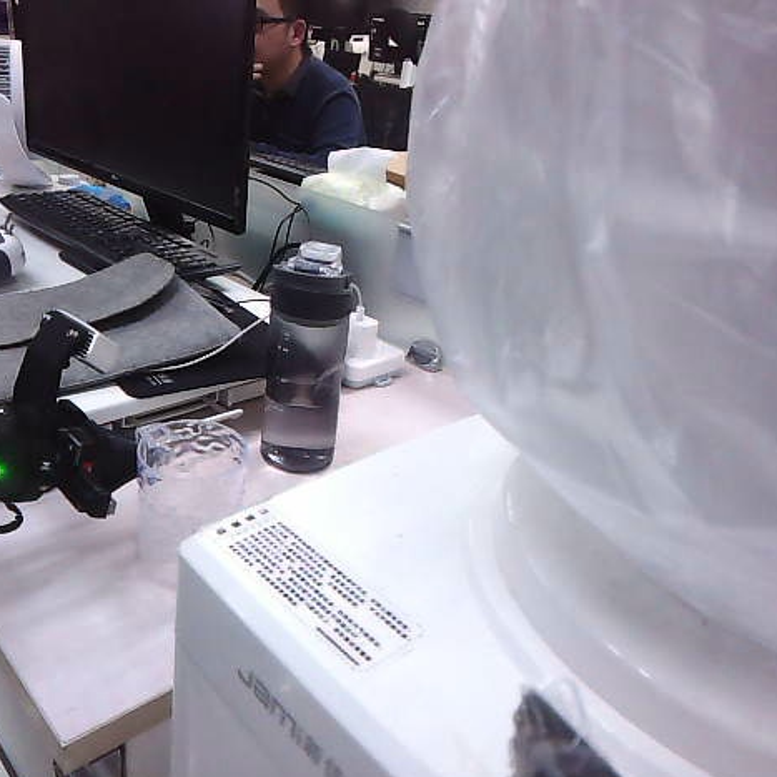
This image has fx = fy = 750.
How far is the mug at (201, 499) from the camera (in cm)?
51.5
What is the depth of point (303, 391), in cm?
66.1
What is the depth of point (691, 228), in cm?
12.9
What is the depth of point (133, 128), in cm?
97.5
